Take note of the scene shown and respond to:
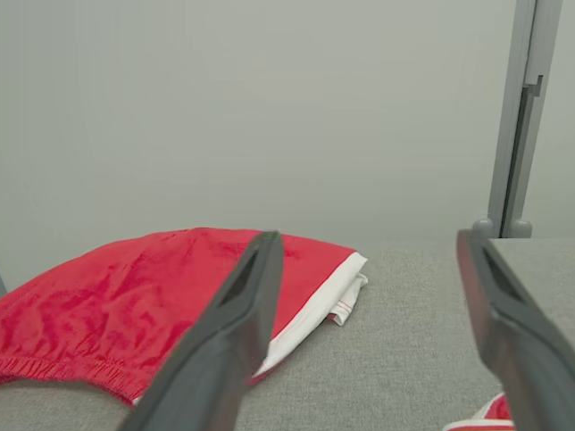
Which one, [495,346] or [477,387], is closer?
[495,346]

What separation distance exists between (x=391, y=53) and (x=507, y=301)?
65.3cm

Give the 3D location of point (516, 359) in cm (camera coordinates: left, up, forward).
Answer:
(-3.7, -2.4, 6.6)

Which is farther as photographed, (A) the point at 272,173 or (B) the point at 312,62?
(A) the point at 272,173

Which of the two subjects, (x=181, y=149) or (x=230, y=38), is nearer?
(x=230, y=38)

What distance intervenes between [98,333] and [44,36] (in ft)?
1.832

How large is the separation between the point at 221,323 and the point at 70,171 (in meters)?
0.823

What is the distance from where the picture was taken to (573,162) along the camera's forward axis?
2.229 feet

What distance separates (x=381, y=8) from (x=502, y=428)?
0.596 metres

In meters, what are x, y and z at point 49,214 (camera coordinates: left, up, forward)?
(0.413, 0.001, 0.866)

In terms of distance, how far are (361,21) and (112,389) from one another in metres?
0.573

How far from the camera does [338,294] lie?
0.340 meters

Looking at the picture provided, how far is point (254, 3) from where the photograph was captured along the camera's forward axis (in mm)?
657

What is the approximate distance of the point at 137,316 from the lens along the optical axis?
346mm

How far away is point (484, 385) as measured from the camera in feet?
0.860

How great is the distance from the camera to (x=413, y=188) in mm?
749

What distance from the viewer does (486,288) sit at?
0.078m

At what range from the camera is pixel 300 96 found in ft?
2.324

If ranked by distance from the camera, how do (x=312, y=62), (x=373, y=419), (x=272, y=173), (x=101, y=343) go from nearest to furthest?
(x=373, y=419) < (x=101, y=343) < (x=312, y=62) < (x=272, y=173)

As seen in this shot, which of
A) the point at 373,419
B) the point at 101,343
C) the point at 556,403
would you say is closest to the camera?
the point at 556,403

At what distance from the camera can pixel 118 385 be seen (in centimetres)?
28.8

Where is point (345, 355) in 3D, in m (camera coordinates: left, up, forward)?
(-0.041, -0.100, 0.307)
